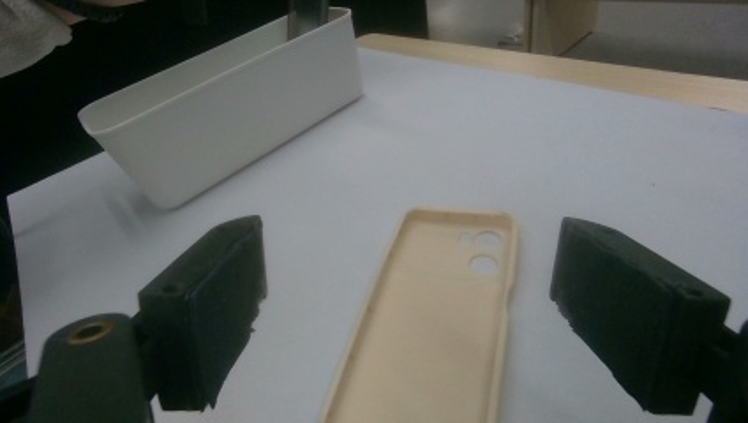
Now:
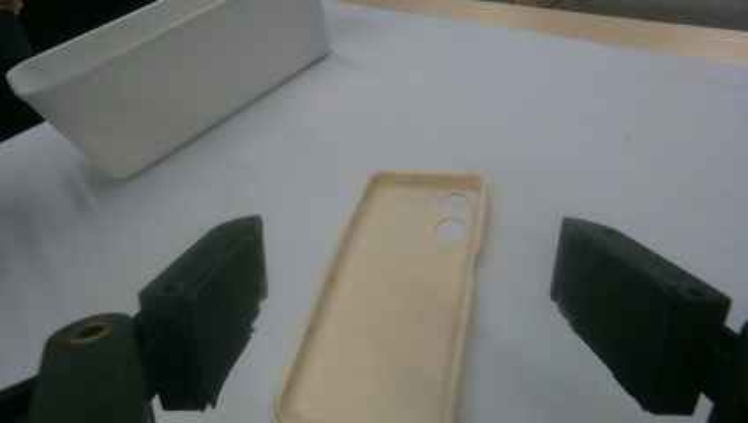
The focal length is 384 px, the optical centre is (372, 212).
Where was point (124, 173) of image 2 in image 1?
[171, 204]
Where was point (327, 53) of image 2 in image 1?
[360, 97]
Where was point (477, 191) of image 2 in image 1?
[508, 229]
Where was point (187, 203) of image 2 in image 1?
hidden
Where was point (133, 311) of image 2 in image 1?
hidden
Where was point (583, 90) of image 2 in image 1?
[606, 136]
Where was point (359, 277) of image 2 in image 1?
[396, 308]
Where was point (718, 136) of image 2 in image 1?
[742, 183]
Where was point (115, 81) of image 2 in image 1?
[173, 121]
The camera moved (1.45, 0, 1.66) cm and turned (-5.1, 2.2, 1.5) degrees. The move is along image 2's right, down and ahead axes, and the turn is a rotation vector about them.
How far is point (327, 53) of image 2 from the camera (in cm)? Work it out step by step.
In image 1: (360, 97)
Lens distortion: small
Corrected for the turn = (360, 97) rotated by (5.1, -2.2, -1.5) degrees = (341, 59)
Disparity in x = 341 - 327 = 14 px
Pixels from centre = 341 - 372 = -31 px
Depth = (focal length · move right - pixels from centre · move ahead) / disparity = (384 · 1.45 - (-31) · 1.66) / 14 = (556.8 - (-51.46)) / 14 = 608.26 / 14 = 43.4 cm
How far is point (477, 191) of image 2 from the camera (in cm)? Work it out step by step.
In image 1: (508, 229)
Lens distortion: small
Corrected for the turn = (508, 229) rotated by (5.1, -2.2, -1.5) degrees = (492, 191)
Disparity in x = 492 - 477 = 15 px
Pixels from centre = 492 - 372 = 120 px
Depth = (focal length · move right - pixels from centre · move ahead) / disparity = (384 · 1.45 - 120 · 1.66) / 15 = (556.8 - 199.2) / 15 = 357.6 / 15 = 23.8 cm
